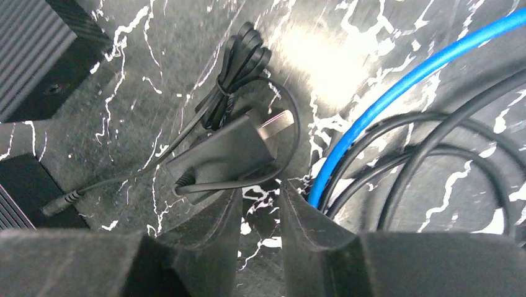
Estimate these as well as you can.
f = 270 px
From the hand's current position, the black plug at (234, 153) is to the left.
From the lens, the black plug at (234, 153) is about thirteen centimetres away.
